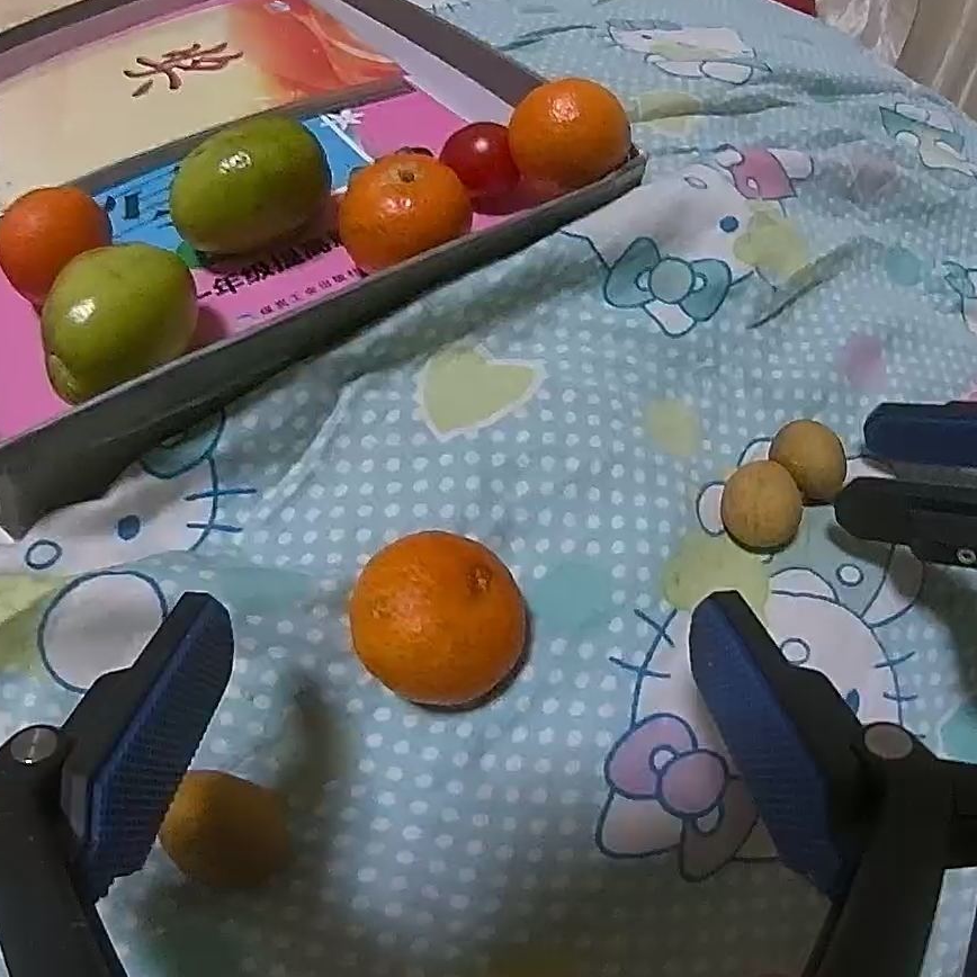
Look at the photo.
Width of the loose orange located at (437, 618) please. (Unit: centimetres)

about 3.9cm

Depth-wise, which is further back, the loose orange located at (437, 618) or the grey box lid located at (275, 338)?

the grey box lid

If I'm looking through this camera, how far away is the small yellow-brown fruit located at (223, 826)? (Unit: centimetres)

about 10.9cm

